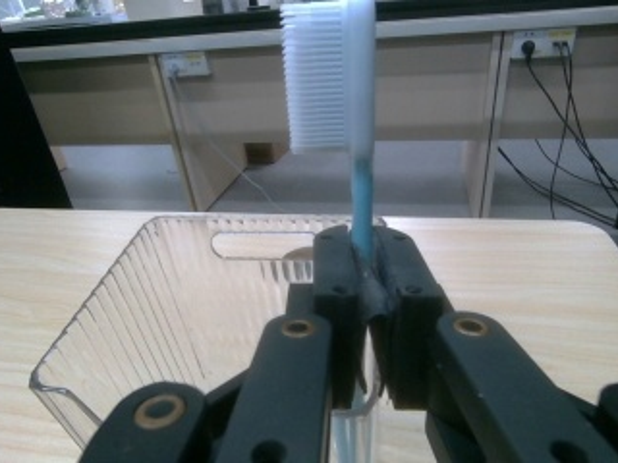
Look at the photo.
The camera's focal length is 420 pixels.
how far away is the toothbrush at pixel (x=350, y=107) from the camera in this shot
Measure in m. 0.09 metres
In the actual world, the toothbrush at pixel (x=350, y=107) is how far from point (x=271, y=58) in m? 1.48 metres
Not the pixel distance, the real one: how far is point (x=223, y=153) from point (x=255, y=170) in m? 0.30 metres
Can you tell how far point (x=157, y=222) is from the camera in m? 0.19 metres
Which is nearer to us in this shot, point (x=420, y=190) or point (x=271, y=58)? point (x=271, y=58)
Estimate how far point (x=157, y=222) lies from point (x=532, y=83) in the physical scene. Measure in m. 1.42 metres
